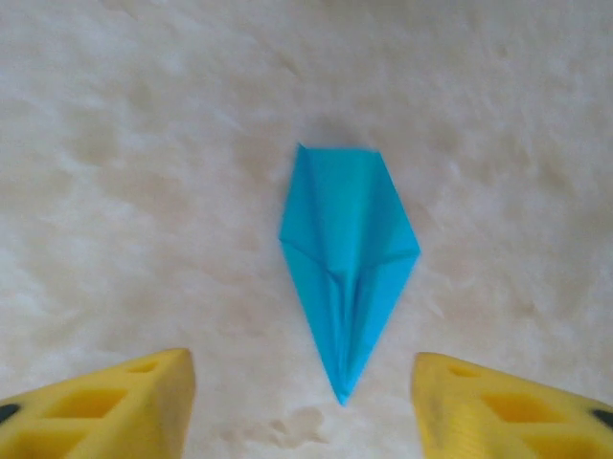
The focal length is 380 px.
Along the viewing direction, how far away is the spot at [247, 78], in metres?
0.338 meters.
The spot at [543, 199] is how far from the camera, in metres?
0.350 meters.
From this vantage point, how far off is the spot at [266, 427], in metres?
0.279 meters.
